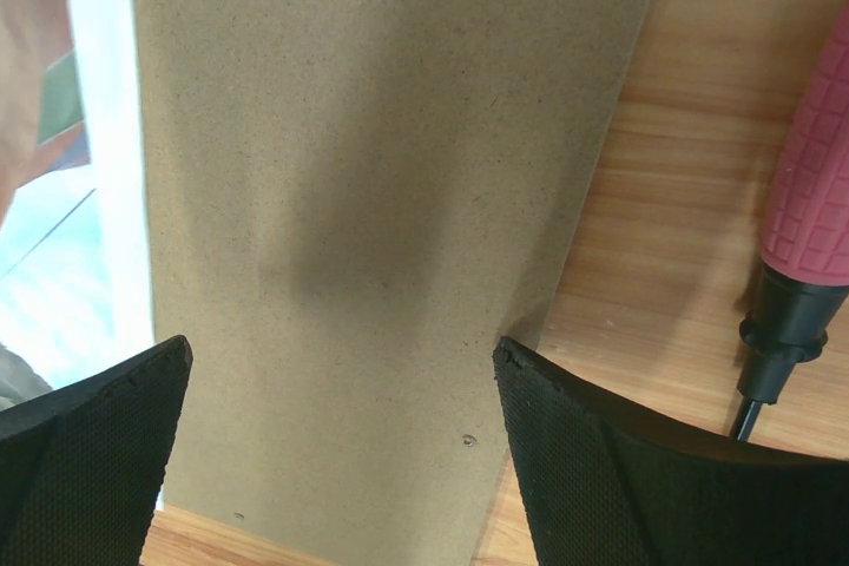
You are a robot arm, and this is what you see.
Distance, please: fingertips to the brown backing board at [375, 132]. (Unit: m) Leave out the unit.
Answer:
0.061
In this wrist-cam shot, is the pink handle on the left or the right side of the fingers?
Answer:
right
